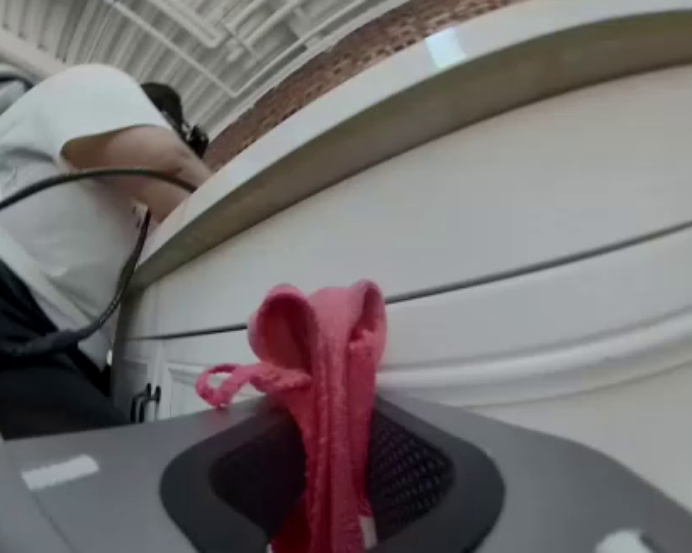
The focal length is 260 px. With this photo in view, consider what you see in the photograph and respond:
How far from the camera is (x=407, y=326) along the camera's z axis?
11.4cm

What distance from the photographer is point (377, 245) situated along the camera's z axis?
137mm

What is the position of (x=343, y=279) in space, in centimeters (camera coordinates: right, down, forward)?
(-0.1, 0.1, 14.3)

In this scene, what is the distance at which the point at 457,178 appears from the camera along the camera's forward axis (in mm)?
120

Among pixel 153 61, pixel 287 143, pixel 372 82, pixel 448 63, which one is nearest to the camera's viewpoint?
pixel 448 63

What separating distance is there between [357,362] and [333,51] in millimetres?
1826

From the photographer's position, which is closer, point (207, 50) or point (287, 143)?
point (287, 143)

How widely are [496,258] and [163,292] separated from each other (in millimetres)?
366

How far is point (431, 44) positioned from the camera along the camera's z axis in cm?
10.6

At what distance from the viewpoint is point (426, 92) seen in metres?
0.11

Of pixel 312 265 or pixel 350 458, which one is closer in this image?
pixel 350 458

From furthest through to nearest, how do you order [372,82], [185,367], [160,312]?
1. [160,312]
2. [185,367]
3. [372,82]

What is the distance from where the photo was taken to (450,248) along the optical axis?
4.47 inches

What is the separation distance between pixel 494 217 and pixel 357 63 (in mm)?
1404

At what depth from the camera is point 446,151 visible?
12.7 cm

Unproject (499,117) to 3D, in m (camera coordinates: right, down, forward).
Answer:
(0.085, -0.086, 0.114)

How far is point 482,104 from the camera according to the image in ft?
0.36

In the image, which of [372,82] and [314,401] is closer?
[314,401]

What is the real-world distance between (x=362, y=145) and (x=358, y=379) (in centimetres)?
12.7

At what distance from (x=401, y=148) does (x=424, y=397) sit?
0.13m

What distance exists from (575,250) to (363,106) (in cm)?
12.2

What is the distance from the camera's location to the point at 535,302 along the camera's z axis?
0.09 metres

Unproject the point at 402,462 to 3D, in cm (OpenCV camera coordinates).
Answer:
(1.8, 5.8, 7.0)
